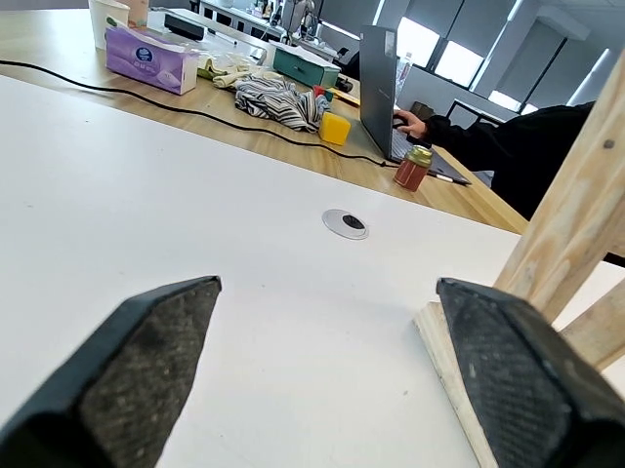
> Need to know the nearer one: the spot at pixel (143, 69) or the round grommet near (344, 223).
the round grommet near (344, 223)
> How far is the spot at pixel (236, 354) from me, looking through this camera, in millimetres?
177 millimetres
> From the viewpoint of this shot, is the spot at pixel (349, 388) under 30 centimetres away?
yes
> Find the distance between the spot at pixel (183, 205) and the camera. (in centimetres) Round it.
26 centimetres
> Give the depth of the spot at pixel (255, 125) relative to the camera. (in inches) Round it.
21 inches
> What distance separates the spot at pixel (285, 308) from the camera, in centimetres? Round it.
22 centimetres
